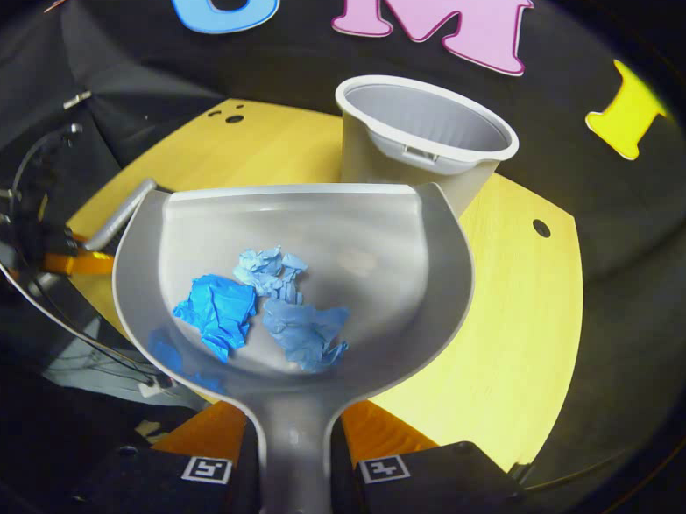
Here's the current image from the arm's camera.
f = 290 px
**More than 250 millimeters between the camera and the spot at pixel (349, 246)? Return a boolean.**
False

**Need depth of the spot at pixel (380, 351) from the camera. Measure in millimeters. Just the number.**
148

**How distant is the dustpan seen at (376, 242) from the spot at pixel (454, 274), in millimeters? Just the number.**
56

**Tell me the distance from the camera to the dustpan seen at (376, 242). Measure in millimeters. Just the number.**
184

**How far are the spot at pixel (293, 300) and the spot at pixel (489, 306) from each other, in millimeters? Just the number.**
383

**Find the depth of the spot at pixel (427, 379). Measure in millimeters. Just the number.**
348

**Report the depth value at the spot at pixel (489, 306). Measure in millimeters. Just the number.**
419

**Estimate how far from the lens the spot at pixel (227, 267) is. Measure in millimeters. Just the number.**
167

